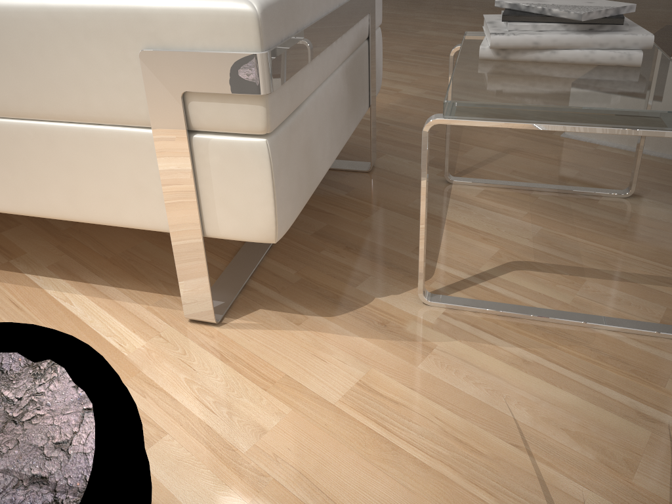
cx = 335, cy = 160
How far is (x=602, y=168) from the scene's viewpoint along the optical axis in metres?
1.58

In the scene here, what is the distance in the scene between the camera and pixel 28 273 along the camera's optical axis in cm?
121

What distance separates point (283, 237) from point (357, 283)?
245mm

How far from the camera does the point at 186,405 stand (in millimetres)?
874

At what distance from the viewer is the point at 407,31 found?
3.40m

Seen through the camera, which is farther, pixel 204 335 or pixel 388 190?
pixel 388 190

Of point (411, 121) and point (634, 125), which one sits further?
point (411, 121)

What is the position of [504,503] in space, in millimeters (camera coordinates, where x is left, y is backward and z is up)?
(-210, -714, -427)

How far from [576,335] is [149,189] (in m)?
0.76

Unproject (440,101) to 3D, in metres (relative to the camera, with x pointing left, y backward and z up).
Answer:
(-0.40, -2.17, 0.22)

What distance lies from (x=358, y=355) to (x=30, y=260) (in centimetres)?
77

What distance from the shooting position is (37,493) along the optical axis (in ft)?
1.30

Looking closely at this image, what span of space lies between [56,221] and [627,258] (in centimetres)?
131

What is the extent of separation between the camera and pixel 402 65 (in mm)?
2670

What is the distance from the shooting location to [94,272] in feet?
3.96

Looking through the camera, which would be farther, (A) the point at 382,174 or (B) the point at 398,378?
(A) the point at 382,174

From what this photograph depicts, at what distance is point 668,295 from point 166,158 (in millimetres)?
940

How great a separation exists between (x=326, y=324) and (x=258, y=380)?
0.55 feet

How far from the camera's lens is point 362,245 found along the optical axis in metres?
1.27

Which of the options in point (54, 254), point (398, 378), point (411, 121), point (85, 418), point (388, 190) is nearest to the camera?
point (85, 418)

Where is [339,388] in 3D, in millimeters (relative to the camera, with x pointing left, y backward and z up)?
(-6, -895, -355)

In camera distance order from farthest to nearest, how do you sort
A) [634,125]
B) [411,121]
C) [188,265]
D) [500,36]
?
1. [411,121]
2. [500,36]
3. [188,265]
4. [634,125]

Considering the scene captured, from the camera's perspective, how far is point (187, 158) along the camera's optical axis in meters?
0.90
